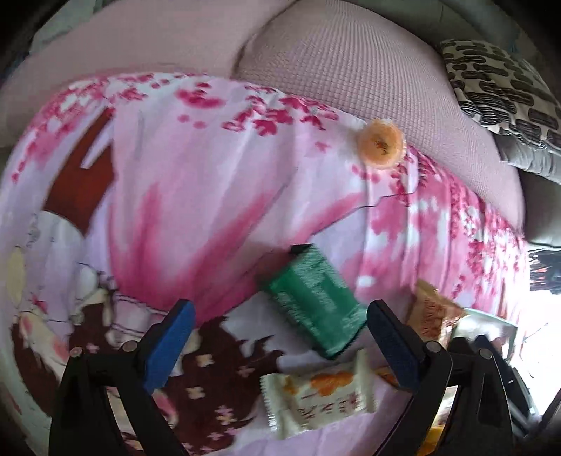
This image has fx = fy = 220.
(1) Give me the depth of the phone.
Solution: I can't answer that: there isn't a phone in the photo.
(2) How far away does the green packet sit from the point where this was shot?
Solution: 125 millimetres.
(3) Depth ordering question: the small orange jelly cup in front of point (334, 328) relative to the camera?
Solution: Nope.
